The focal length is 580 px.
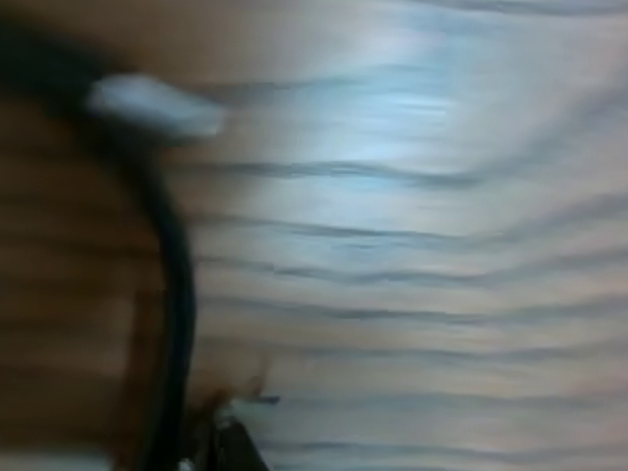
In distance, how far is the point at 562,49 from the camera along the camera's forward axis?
0.096 meters

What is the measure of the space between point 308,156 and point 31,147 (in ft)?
0.138

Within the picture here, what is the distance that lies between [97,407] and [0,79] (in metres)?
0.054

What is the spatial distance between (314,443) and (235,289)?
1.21 inches

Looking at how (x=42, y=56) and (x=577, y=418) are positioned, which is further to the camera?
(x=577, y=418)

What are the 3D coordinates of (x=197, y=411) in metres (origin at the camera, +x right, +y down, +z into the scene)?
(-0.019, 0.029, 0.095)

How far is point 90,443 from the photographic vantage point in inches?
3.62

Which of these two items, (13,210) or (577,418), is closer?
(13,210)

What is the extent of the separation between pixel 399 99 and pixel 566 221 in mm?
34

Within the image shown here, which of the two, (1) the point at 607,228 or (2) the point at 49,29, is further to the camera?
(1) the point at 607,228

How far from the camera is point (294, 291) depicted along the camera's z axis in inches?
3.72

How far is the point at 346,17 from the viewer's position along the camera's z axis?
8.8 cm

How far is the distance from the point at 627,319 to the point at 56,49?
10.2 cm

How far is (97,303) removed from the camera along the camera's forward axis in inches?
3.47

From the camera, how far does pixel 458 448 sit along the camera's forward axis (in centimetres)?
10.6

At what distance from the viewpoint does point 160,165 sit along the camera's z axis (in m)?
0.086

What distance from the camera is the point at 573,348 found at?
0.348 feet

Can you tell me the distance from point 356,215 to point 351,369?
1.02 inches

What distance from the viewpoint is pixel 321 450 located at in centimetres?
10.1

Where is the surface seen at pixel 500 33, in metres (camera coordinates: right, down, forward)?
(0.027, -0.031, 0.094)

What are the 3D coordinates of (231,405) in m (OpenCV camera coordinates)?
(-0.014, 0.028, 0.096)
